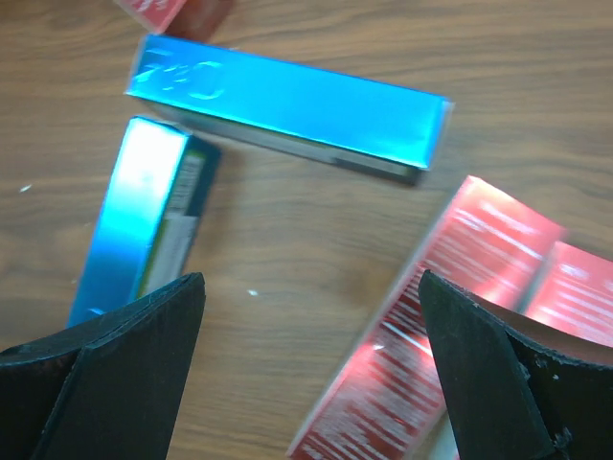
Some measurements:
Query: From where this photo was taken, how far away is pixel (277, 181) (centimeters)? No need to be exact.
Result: 26 cm
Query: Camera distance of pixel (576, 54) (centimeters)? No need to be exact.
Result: 22 cm
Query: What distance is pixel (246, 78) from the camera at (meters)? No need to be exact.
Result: 0.22 m
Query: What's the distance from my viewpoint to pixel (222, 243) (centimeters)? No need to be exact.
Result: 27 cm
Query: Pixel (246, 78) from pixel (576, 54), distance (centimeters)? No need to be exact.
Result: 20 cm
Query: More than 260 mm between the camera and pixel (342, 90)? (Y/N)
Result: N
